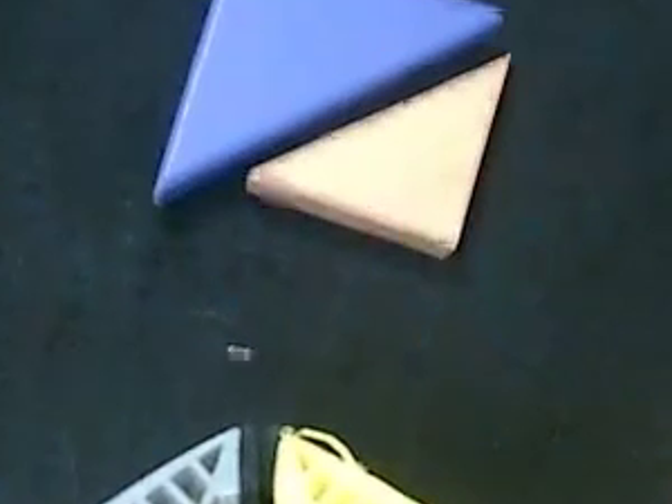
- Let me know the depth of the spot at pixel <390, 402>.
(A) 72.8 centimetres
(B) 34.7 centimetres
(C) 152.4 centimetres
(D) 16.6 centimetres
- (D)
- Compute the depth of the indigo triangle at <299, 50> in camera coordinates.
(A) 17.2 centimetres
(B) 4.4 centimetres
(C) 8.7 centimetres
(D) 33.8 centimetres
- (A)
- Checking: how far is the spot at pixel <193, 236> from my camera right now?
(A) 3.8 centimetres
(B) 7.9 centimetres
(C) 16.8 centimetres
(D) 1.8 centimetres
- (C)
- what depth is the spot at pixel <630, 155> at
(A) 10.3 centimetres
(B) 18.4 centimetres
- (B)
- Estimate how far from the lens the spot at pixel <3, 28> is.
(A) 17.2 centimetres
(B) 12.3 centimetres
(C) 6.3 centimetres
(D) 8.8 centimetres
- (A)
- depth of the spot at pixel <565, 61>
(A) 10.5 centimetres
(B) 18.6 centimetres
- (B)
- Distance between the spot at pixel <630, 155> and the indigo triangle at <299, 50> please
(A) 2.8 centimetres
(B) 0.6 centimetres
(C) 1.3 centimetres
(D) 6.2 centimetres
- (D)
